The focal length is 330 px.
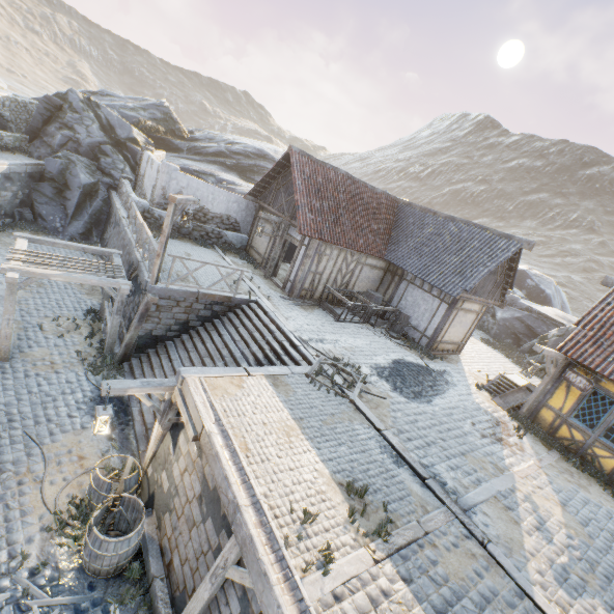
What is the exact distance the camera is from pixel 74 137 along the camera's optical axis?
791 inches

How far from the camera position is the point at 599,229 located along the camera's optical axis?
255 ft

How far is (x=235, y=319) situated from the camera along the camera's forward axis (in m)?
12.6

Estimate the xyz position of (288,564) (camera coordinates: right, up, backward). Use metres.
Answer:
(-0.25, -3.53, -4.60)

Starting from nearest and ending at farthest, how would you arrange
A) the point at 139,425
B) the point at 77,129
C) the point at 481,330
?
1. the point at 139,425
2. the point at 77,129
3. the point at 481,330

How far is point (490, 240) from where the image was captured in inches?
587

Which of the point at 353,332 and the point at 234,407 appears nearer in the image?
the point at 234,407

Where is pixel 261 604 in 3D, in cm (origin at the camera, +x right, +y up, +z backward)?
(-60, -390, -440)

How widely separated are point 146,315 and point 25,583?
280 inches

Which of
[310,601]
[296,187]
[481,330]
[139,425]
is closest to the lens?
[310,601]

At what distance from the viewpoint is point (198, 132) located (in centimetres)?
3427

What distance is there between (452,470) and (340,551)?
4.21 m

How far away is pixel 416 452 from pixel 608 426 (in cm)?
732

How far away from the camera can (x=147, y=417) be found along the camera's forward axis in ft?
31.8

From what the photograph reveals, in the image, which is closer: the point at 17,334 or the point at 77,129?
the point at 17,334

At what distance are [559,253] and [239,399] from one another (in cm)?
7938

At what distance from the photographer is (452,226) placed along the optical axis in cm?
1636

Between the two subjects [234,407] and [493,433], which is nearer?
[234,407]

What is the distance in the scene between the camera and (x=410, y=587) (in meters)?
5.08

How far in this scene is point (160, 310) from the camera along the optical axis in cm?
1144

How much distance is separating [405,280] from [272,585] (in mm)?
14380

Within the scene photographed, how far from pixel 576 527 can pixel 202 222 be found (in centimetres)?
1826

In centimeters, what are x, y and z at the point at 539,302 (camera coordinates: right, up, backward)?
(2188, 46, -3167)
